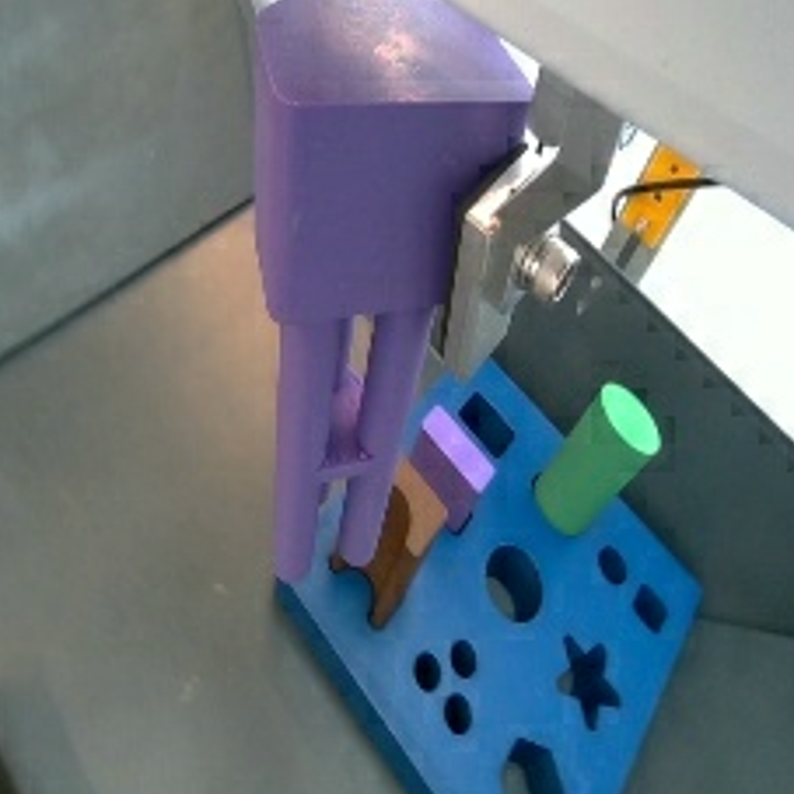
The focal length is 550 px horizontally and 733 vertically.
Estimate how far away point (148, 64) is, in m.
0.517
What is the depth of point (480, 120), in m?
0.116
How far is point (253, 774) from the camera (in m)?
0.356
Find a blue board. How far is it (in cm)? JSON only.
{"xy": [522, 662], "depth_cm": 36.7}
